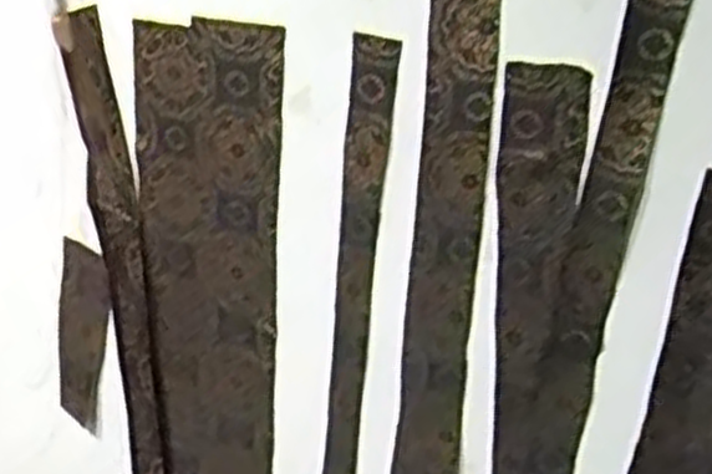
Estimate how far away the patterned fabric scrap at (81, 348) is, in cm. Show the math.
Opposite edges: (85, 245), (85, 429)
Actual span ≈ 15.1 cm
Span in the image = 429 - 245 = 184 px
Focal length ≈ 1000 px
Depth = focal length · actual span / span in the image = 1000 · 15.1 / 184 = 82.1 cm
